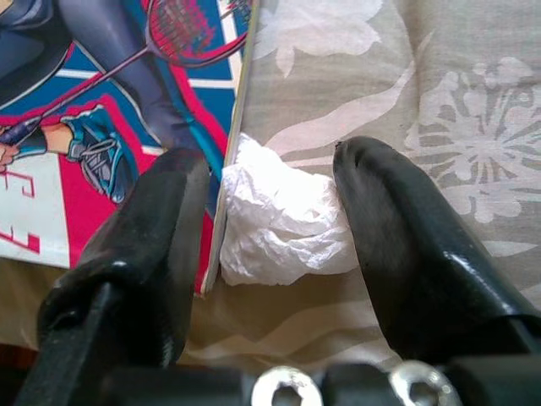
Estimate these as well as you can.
**Question:** Depth to the crumpled white tissue near [284, 216], please. Measure in millimeters. Roughly is fine.
**Answer:** 104

**Question:** Point [427, 22] — depth? Measure in millimeters. Roughly is fine.
**Answer:** 121

**Question:** Point [503, 231] — depth? Measure in millimeters. Roughly is fine.
**Answer:** 112

**Question:** Camera-to-point [66, 85] range? Measure in millimeters. Roughly is fine.
**Answer:** 129

**Question:** closer to camera: point [231, 355] or point [535, 210]?
**Answer:** point [535, 210]

**Question:** Let me know whether point [192, 67] is farther from the camera than 66 mm.
**Answer:** yes

**Question:** Could you check if point [496, 240] is closer to the camera than 230 mm?
**Answer:** yes

